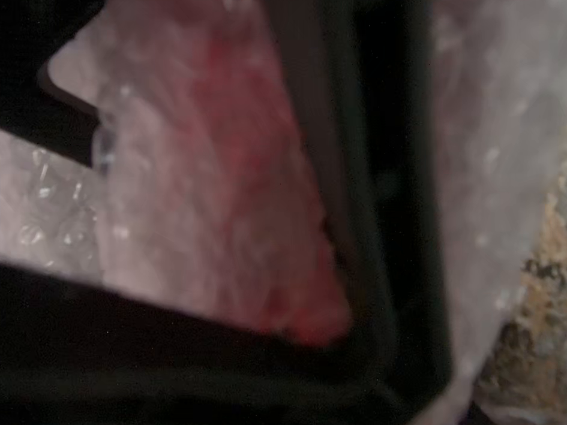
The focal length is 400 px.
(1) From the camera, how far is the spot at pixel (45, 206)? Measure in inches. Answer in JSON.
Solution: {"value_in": 5.7}
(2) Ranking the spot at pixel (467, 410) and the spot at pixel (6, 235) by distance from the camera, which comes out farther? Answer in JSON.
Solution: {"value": "spot at pixel (6, 235)"}
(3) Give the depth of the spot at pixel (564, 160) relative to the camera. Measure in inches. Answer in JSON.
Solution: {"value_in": 3.0}
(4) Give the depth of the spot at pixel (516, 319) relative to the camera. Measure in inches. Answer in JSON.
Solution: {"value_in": 3.5}
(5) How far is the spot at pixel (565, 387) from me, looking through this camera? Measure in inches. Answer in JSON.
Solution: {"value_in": 3.5}
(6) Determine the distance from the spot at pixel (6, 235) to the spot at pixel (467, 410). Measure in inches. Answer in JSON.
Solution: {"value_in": 6.5}
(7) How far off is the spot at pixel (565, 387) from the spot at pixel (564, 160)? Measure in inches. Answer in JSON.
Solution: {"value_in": 1.9}
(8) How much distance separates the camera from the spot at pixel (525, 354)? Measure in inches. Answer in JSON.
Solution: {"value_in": 3.6}
